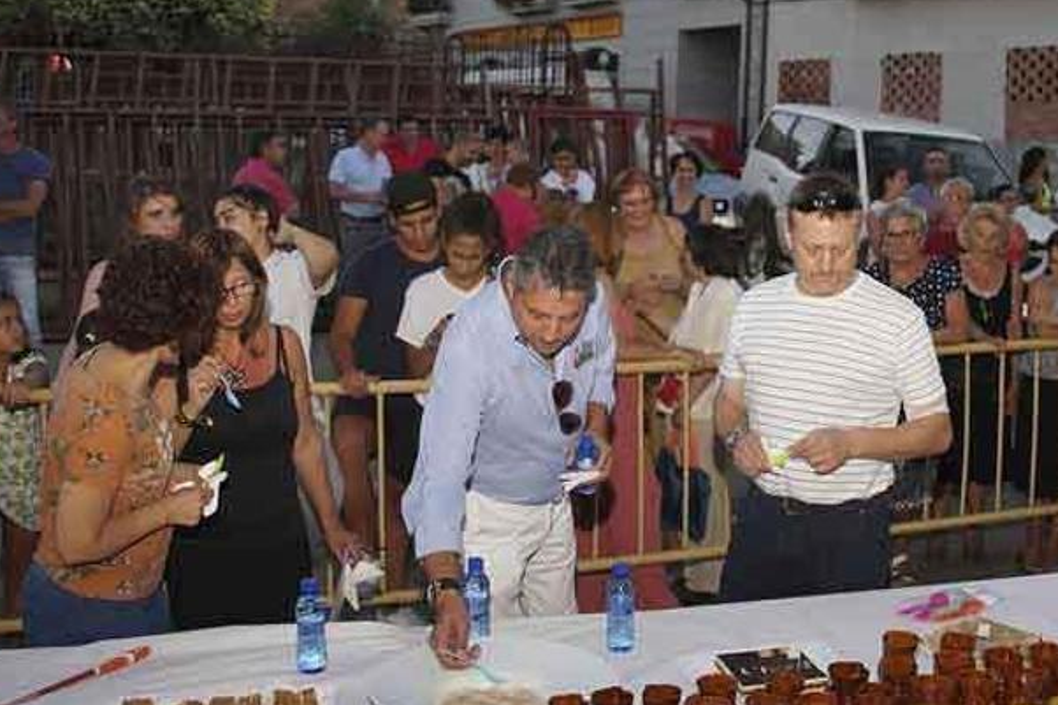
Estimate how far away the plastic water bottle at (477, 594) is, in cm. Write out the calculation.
Edge pixels: (470, 554), (482, 645)
True size ~ 21.7 cm
Size in the image = sqrt((482 - 470)**2 + (645 - 554)**2) = 92 px
Focal length ~ 1390 px
Distance from the camera = focal length * true size / size in the image = 1390 * 21.7 / 92 = 327.9 cm
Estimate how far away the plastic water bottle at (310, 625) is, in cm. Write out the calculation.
Edge pixels: (311, 576), (311, 674)
True size ~ 21.3 cm
Size in the image = 674 - 576 = 98 px
Distance from the camera = focal length * true size / size in the image = 1390 * 21.3 / 98 = 302.1 cm
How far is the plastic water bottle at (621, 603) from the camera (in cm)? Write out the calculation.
Edge pixels: (621, 563), (621, 654)
True size ~ 21.2 cm
Size in the image = 654 - 563 = 91 px
Distance from the camera = focal length * true size / size in the image = 1390 * 21.2 / 91 = 323.8 cm
